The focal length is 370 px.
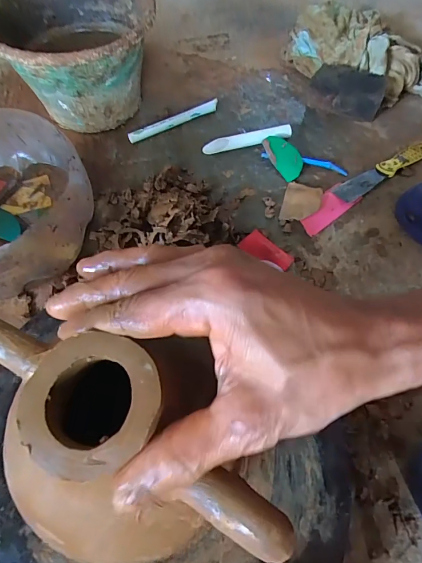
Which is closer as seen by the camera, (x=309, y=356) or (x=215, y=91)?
(x=309, y=356)

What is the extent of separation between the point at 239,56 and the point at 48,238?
1.853 ft

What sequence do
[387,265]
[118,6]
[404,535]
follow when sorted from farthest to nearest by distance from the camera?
[118,6], [387,265], [404,535]

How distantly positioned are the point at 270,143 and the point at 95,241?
31.8cm

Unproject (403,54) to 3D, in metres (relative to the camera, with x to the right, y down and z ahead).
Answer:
(0.327, -0.385, 0.619)

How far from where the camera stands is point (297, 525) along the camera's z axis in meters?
0.31

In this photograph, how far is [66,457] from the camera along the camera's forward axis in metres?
0.16

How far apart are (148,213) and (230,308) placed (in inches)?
16.23

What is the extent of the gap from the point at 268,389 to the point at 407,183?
1.788 feet

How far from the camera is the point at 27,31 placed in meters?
0.60

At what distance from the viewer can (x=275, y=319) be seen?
0.16m

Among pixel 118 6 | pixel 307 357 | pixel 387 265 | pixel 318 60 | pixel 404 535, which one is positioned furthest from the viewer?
pixel 318 60

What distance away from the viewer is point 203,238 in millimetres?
492

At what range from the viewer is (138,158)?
0.61 metres

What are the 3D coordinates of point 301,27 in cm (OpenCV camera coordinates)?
(17.6, -49.4, 70.4)

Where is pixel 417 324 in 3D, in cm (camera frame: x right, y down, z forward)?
(10.2, 2.1, 18.8)

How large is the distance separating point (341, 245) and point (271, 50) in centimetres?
46.6

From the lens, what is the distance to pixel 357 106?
630mm

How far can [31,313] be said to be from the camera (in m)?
0.49

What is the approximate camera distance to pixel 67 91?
546 millimetres

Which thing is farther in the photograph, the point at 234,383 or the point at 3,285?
the point at 3,285

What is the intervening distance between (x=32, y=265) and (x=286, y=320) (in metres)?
0.35
